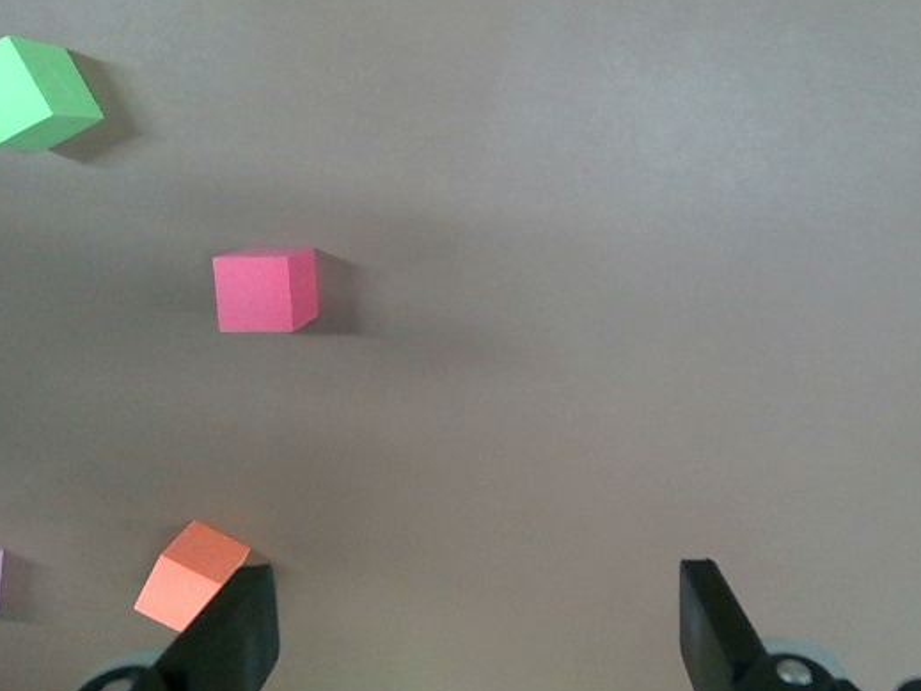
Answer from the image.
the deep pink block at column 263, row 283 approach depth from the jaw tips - 37.1 cm
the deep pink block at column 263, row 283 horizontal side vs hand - left
